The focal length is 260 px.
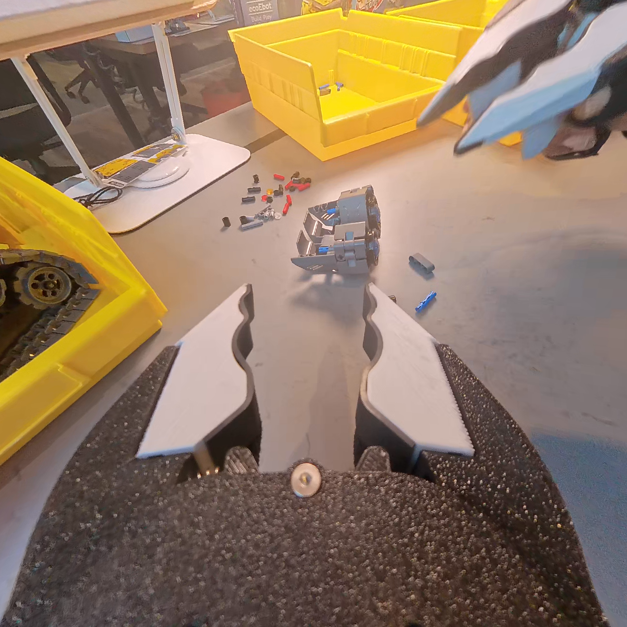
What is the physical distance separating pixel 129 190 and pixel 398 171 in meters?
0.35

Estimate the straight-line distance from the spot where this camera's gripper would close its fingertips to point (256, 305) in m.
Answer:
0.09

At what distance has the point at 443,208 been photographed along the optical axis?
28.5 cm

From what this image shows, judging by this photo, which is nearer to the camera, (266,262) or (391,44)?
(266,262)

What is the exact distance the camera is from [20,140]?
1314 millimetres

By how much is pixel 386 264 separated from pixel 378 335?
0.16 metres

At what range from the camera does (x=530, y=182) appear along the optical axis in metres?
0.30

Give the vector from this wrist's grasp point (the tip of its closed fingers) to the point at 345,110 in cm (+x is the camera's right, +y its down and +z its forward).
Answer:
(5.4, -33.6, 30.1)

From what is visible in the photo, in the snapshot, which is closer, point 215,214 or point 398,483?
point 398,483

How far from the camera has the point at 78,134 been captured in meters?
2.36

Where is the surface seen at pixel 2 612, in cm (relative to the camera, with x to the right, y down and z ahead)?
(-15.0, 14.5, 12.7)

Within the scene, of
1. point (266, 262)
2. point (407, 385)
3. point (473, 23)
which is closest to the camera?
point (407, 385)

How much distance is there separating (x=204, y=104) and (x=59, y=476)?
2865 mm

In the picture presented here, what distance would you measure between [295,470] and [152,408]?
4.3 centimetres

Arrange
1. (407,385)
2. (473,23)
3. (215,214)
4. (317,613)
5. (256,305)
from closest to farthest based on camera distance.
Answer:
(317,613) → (407,385) → (256,305) → (215,214) → (473,23)

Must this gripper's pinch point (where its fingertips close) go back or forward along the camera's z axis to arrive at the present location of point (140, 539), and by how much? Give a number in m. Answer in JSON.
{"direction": "back", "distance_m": 0.108}

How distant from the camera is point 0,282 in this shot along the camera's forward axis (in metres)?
0.18

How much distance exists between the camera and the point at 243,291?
0.12m

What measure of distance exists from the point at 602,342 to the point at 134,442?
27.4 centimetres

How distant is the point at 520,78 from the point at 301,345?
0.24m

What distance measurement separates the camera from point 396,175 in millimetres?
329

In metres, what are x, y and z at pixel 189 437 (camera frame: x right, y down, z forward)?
(-0.030, 0.030, 0.064)

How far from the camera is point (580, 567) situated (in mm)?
45

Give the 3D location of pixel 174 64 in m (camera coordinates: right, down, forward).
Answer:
(-0.714, -1.284, 1.355)

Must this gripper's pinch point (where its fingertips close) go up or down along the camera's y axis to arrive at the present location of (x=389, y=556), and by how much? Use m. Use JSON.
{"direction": "down", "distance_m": 0.054}

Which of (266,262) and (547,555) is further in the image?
(266,262)

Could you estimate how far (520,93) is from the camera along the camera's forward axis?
0.14 metres
